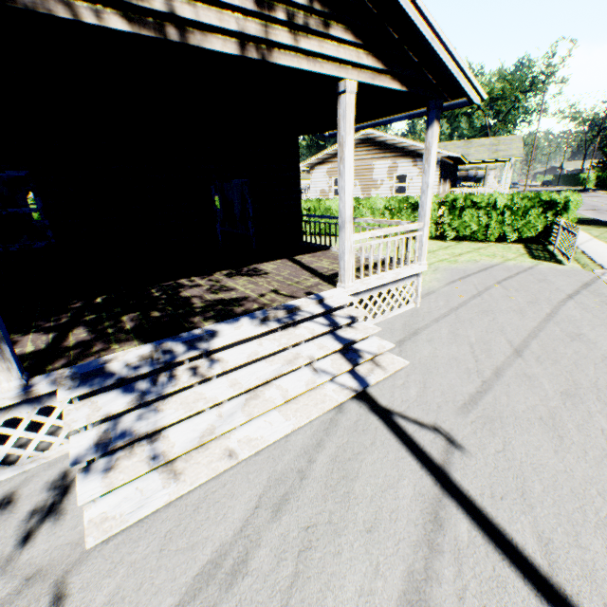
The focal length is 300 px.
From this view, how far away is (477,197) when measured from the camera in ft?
47.3

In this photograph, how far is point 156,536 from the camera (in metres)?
2.83

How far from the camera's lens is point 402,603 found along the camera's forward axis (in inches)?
90.6

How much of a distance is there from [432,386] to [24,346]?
6090 millimetres

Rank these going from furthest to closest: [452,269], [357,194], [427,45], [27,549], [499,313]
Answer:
[357,194]
[452,269]
[499,313]
[427,45]
[27,549]

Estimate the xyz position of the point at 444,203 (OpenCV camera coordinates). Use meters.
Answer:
(7.10, -5.05, 15.30)

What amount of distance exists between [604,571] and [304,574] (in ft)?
7.89

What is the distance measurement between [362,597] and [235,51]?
5656mm

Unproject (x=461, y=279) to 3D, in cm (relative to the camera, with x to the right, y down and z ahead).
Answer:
(503, -77, 967)

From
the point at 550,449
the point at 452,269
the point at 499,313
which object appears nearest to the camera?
the point at 550,449

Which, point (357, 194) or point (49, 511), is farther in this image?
point (357, 194)

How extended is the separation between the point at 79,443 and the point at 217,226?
7.08m

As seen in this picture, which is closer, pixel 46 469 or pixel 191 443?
pixel 191 443

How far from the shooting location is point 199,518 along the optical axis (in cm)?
297

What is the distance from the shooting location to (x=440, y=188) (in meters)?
24.3

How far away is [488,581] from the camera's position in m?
2.40

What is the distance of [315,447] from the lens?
12.2 feet

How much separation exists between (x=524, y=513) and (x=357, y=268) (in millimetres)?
5574

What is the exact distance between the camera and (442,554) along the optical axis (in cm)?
259

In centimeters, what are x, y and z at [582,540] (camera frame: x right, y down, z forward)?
(244, 206, 265)

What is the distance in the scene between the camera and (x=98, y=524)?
2.78 m

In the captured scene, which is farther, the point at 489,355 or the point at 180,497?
the point at 489,355

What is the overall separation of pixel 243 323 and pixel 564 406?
15.3 feet
